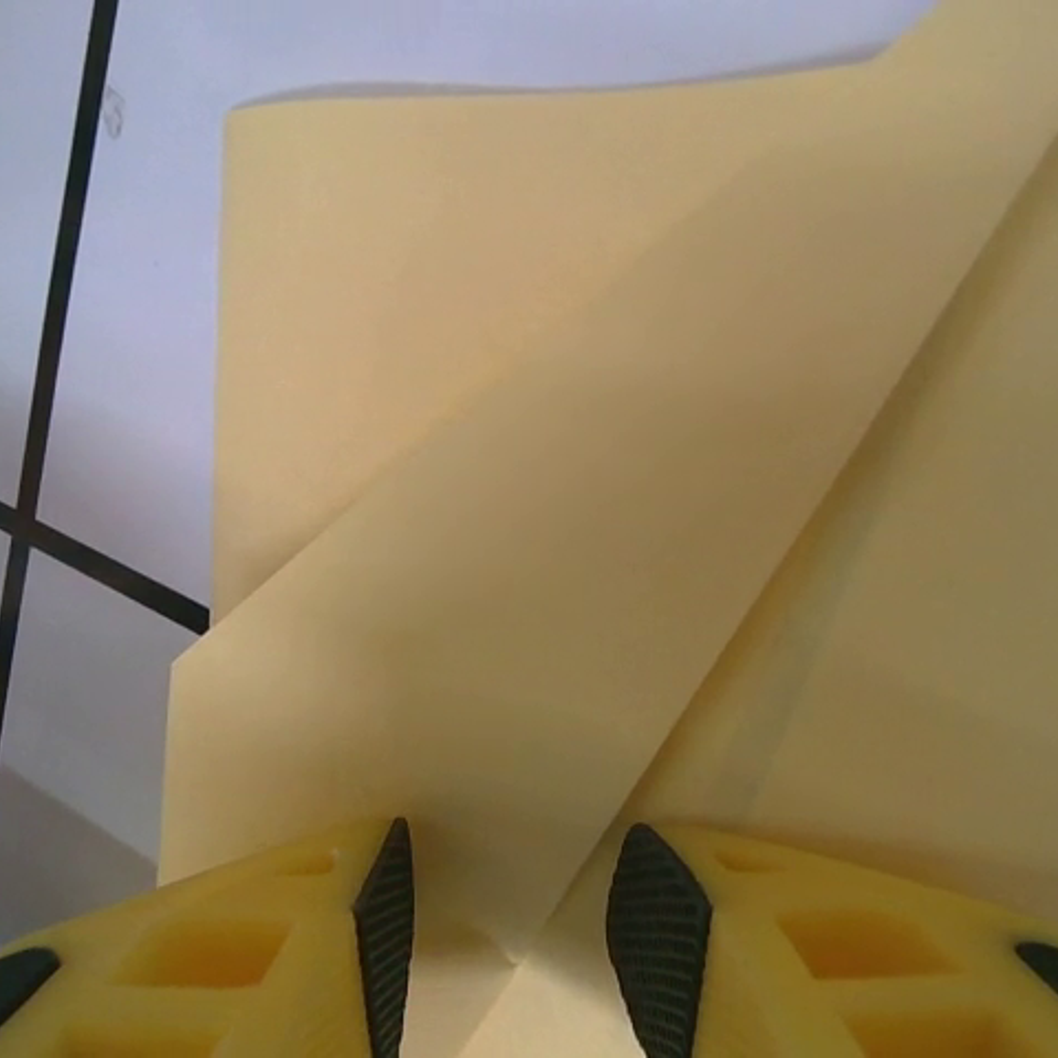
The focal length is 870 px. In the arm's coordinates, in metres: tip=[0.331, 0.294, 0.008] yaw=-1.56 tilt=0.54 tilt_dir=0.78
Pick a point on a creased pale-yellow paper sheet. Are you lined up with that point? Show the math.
Creased pale-yellow paper sheet: pixel (477, 660)
Going straight down, the gripper lands at: (532, 859)
Gap right in the image ≈ -0.005 m
Gap up in the image ≈ 0.022 m
Image right, in the arm's axes = (cos(yaw), sin(yaw)) = (cos(-1.56), sin(-1.56)) = (0.011, -1.000)
Image up, in the arm's axes = (-sin(yaw), cos(yaw)) = (1.000, 0.011)
Move = gap right × image right + gap up × image up = -0.005 × (0.011, -1.000) + 0.022 × (1.000, 0.011) = (0.022, 0.005) m
Goal = tip + move = (0.331, 0.294) + (0.022, 0.005) = (0.353, 0.299) m
Distance to move = √(0.022² + 0.005²) = 0.023 m
Lined up (within 0.02 m)? 0.023 ≥ 0.02, so no
